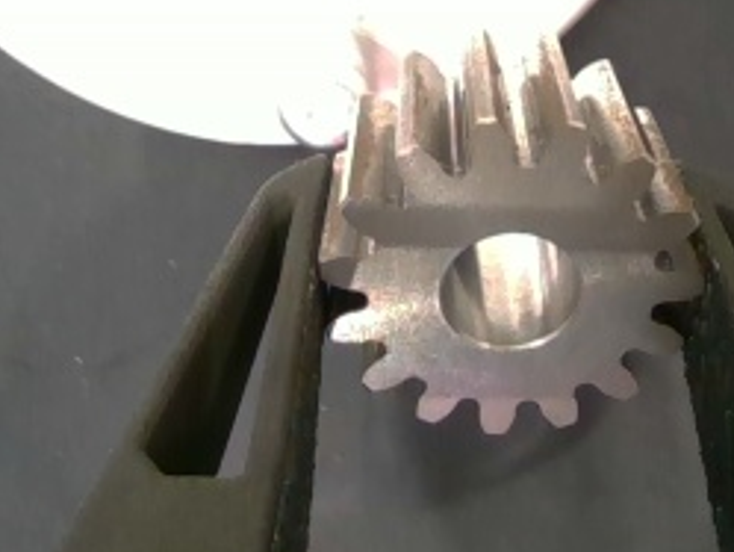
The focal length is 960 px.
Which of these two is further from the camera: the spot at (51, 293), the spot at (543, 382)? The spot at (51, 293)
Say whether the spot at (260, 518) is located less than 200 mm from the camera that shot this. Yes
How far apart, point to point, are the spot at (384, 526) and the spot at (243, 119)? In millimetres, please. 107 mm
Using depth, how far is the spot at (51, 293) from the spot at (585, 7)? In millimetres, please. 118 mm
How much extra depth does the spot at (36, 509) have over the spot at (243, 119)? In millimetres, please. 49 mm
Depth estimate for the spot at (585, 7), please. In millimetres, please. 167 mm
